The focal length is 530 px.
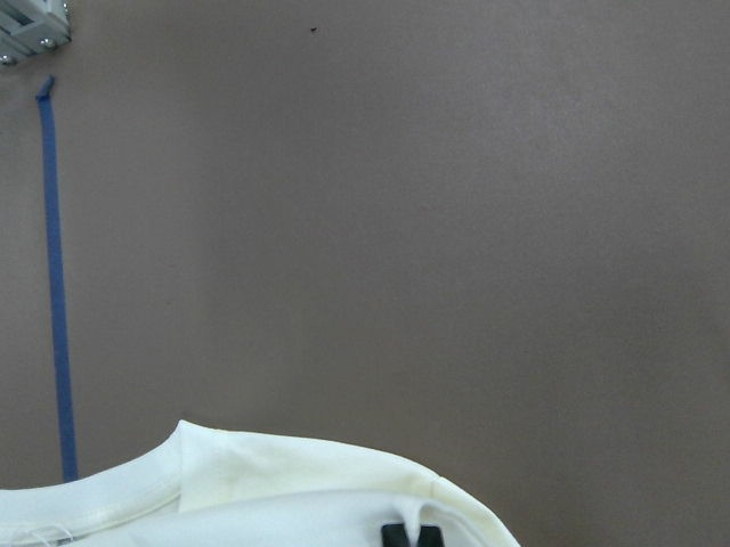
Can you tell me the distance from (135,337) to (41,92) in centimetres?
18.5

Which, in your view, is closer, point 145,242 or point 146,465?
point 146,465

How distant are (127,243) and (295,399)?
14.0 centimetres

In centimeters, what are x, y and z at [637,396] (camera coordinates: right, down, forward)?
(11.8, 5.4, 23.0)

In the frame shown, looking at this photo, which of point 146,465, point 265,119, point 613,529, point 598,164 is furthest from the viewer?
point 265,119

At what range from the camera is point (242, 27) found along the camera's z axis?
0.32 meters

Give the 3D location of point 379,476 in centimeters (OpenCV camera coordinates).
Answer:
(0.6, 9.6, 24.6)

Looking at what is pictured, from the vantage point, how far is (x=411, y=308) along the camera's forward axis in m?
0.26

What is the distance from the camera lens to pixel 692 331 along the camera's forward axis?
0.23 meters

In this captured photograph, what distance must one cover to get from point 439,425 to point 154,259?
0.606 ft

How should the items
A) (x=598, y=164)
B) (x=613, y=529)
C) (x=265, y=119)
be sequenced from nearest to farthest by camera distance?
(x=613, y=529)
(x=598, y=164)
(x=265, y=119)

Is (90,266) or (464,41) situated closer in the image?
(464,41)

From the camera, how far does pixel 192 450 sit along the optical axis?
273 mm

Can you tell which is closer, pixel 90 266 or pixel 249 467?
pixel 249 467

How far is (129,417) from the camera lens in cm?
29.0

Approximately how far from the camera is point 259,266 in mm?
287

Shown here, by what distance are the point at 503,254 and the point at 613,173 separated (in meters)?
0.06

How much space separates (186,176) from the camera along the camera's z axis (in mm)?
310

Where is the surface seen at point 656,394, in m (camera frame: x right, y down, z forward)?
(0.126, 0.053, 0.228)

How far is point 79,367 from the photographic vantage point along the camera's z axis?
0.999 ft

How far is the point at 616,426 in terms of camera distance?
230mm

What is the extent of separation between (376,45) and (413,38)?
0.067 feet

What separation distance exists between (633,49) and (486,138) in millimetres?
82
